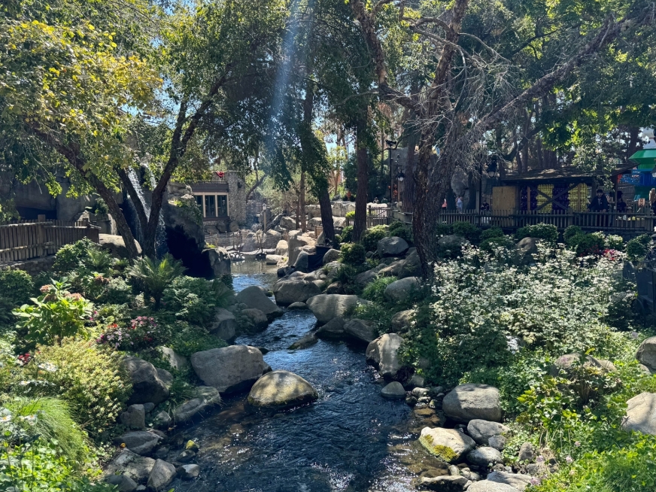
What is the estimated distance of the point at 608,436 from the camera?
20.7 feet

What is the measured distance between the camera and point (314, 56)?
14593mm

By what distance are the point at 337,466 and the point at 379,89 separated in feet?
33.9

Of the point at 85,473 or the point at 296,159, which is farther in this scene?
the point at 296,159

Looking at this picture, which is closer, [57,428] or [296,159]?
[57,428]

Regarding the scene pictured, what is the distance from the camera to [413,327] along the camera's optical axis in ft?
38.6

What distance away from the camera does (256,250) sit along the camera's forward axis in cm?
3848

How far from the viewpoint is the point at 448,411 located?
28.1 feet

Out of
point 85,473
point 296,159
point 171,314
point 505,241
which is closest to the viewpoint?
point 85,473

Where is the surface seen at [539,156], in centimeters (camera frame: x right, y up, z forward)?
(1363, 579, 3224)

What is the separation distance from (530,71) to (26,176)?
18.4 meters

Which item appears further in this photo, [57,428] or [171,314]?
[171,314]

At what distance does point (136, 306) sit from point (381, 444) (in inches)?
295

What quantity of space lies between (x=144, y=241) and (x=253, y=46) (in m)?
6.77

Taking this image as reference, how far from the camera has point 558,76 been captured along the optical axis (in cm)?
1345

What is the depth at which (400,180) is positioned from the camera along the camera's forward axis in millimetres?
30041

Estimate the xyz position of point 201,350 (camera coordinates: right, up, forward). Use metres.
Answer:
(-2.77, -2.31, 11.33)

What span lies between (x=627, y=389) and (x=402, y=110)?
26346 millimetres

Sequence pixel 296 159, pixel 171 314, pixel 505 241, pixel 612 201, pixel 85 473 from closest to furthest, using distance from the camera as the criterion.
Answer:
pixel 85 473, pixel 171 314, pixel 296 159, pixel 505 241, pixel 612 201

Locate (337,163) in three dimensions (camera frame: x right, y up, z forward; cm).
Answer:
(67, 567, 3510)

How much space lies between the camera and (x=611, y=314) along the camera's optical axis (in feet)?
34.9

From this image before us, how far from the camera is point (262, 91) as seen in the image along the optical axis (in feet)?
50.2

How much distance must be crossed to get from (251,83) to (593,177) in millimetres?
15738
